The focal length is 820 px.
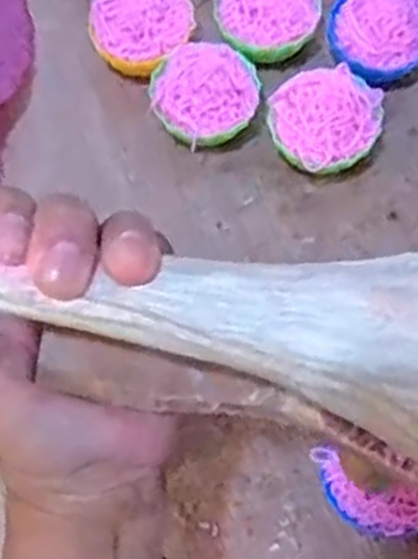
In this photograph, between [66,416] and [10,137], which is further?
[10,137]

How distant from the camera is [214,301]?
0.761 ft

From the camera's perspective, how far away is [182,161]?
48.6cm

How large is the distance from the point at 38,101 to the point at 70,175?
54 millimetres

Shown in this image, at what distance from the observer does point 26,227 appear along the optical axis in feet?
0.765

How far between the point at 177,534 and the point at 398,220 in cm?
21.0

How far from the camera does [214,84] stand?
0.461 m

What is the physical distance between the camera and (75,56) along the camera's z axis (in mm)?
512

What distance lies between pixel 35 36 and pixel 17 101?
0.050 m

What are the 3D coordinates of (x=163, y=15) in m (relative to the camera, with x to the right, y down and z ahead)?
(-0.026, -0.148, 0.487)

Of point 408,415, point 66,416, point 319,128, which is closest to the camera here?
point 408,415

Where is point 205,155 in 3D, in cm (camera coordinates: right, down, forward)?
(-0.2, -7.1, 48.6)

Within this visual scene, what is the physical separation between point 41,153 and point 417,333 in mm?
314

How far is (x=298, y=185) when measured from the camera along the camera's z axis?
18.70 inches

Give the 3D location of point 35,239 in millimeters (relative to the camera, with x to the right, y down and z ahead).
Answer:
(-48, -11, 230)

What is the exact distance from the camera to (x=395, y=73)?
48.3cm

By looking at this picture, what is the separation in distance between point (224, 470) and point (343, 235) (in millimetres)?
148

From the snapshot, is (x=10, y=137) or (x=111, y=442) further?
(x=10, y=137)

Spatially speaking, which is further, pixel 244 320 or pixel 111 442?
pixel 111 442

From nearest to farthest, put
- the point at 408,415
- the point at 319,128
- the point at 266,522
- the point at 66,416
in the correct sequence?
the point at 408,415
the point at 66,416
the point at 266,522
the point at 319,128

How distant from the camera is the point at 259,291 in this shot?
234mm

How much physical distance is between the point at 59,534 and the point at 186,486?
5.65 inches

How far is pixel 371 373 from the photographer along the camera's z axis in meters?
0.225
